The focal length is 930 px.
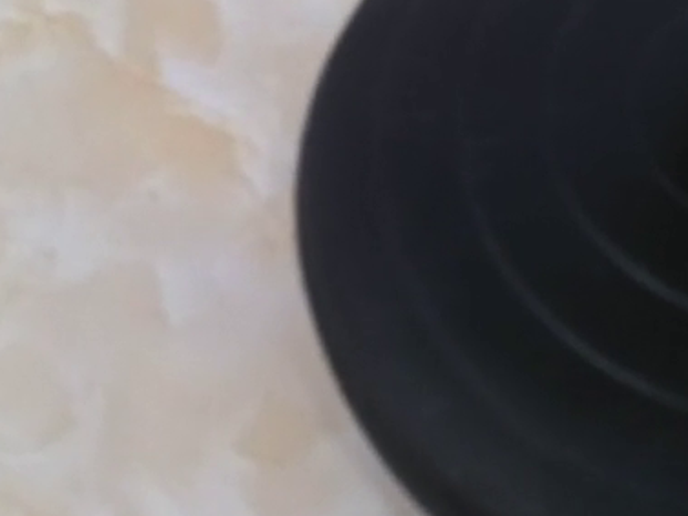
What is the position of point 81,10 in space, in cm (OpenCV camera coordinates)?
(-4.4, -4.2, 15.0)

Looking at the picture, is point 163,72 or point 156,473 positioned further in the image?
point 163,72

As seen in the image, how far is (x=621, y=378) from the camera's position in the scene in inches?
3.69

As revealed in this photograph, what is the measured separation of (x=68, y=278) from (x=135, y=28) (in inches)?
1.72

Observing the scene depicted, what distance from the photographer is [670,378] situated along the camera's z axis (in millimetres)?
93

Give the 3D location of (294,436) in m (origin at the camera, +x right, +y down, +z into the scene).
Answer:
(-0.006, 0.022, 0.114)

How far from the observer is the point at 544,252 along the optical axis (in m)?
0.100

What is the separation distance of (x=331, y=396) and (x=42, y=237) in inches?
1.97

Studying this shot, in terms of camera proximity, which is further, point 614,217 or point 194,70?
point 194,70

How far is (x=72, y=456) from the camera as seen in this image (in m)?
0.118

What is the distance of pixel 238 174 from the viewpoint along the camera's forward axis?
0.430 feet

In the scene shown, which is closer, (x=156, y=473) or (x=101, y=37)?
(x=156, y=473)

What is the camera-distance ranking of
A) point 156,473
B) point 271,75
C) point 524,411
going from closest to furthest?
1. point 524,411
2. point 156,473
3. point 271,75

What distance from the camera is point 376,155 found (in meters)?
0.109

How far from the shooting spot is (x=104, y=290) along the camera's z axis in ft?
0.417

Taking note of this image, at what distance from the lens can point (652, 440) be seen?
91 millimetres

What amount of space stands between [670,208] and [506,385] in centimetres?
2.7

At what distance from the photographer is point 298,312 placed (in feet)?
0.395

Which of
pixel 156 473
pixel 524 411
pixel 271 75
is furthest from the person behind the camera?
pixel 271 75

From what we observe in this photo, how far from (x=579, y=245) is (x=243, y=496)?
5.0cm

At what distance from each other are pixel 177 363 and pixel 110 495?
1.9 cm

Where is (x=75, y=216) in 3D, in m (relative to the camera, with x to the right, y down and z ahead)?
(-0.039, -0.006, 0.133)
